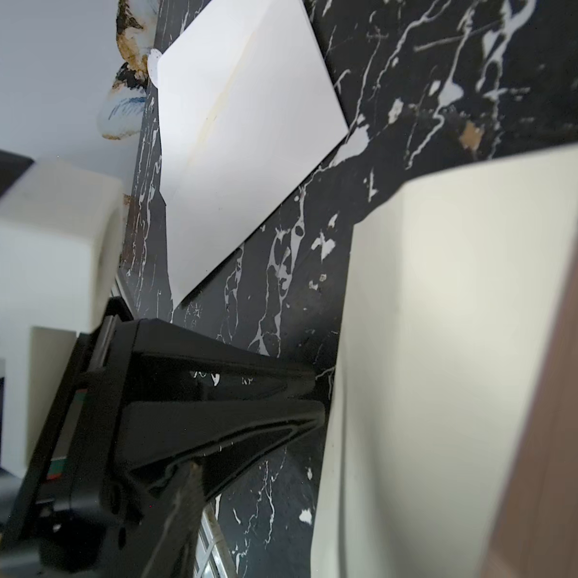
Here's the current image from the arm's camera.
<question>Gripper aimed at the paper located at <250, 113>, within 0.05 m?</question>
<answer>no</answer>
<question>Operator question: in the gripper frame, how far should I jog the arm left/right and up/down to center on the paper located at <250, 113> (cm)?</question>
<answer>1.7 left, 9.1 up</answer>
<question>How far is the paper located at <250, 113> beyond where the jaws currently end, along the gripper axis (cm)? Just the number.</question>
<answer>17.3</answer>
